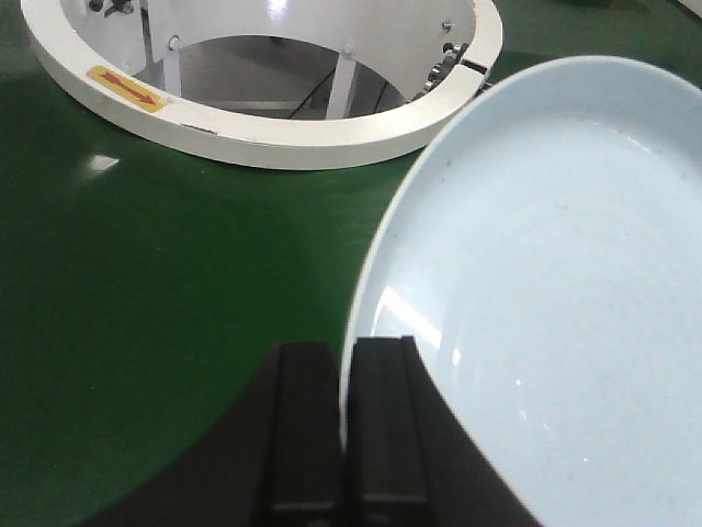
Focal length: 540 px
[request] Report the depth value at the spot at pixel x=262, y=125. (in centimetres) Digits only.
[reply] 52.4
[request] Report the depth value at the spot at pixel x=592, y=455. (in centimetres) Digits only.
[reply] 16.6
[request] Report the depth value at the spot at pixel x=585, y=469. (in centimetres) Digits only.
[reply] 16.5
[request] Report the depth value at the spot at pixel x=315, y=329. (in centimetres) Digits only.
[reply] 43.4
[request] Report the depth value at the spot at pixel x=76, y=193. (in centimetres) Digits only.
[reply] 47.7
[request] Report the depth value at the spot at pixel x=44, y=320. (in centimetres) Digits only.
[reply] 39.7
